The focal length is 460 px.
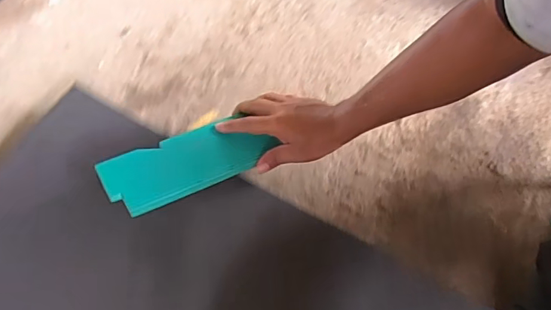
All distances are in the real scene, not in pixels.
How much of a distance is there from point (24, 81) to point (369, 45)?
583 millimetres

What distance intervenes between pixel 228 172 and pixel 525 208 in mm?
442

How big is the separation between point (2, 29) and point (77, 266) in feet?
1.608

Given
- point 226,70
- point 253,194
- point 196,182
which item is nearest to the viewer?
point 196,182

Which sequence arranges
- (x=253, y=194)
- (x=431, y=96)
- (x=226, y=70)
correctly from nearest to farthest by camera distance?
(x=431, y=96) < (x=253, y=194) < (x=226, y=70)

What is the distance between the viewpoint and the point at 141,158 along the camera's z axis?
584mm

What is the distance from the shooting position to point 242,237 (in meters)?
0.645

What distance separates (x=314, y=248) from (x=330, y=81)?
28.8 cm

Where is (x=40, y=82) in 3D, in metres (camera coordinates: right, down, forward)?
(-0.380, -0.119, 0.789)

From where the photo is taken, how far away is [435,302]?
1.977ft

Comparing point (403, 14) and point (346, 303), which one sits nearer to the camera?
point (346, 303)

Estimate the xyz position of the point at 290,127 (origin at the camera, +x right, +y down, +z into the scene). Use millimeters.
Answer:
(20, -35, 595)

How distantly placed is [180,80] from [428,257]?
49.7 cm

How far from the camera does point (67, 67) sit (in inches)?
31.21

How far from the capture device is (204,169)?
600 millimetres

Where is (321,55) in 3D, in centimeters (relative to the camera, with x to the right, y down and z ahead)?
(8.2, -17.4, 79.4)

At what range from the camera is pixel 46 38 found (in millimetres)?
835

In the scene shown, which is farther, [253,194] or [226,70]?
[226,70]

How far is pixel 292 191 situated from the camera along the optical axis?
70.6cm

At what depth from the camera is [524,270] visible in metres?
0.606

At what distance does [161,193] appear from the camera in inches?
22.52

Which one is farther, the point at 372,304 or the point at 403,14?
the point at 403,14

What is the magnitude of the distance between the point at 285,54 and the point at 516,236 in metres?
0.473
